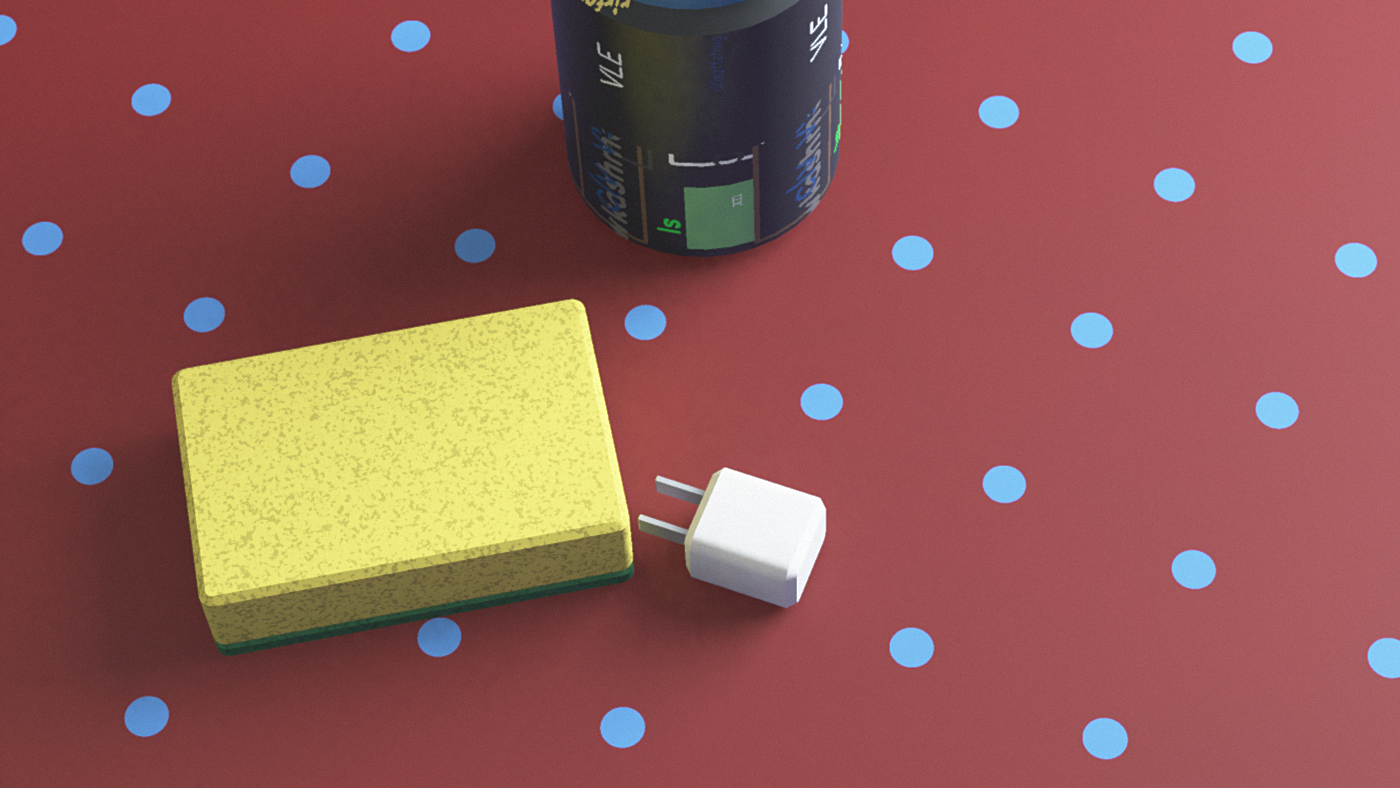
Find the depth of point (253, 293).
88.3 cm

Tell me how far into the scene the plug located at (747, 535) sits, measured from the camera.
81.4 cm

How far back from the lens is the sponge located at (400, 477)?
81.4 cm

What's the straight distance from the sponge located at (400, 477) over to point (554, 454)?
4.1 cm

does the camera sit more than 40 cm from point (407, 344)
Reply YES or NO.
YES

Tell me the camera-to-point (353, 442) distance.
82.0 cm

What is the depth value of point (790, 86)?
82.5 cm

